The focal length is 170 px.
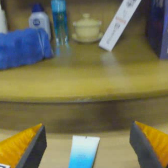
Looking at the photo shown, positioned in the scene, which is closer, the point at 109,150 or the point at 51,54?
the point at 109,150

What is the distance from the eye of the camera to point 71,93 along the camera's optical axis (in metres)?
0.235

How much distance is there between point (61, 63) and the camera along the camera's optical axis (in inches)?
13.08

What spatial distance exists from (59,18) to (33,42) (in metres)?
0.156

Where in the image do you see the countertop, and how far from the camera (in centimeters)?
(84, 80), 26.6 centimeters

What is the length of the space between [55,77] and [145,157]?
0.211m

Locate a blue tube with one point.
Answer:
[81,161]

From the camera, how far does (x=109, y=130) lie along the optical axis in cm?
30.0

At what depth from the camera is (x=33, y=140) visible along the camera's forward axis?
4.84 inches

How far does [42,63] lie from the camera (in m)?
0.334

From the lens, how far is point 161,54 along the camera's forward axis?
31.7 cm

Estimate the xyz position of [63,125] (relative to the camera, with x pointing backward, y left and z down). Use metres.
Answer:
(-0.321, 0.041, 0.097)

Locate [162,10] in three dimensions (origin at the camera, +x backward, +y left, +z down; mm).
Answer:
(-282, -162, -168)

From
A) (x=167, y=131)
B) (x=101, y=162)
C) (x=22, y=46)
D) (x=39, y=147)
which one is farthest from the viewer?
(x=22, y=46)

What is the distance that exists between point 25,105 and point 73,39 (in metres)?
0.265

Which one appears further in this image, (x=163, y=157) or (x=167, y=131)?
(x=167, y=131)

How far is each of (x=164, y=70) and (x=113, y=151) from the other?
0.615ft

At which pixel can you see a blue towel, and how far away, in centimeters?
(10, 49), 29.7 centimeters

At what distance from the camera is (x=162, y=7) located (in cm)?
27.5

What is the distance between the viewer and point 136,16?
0.484 m
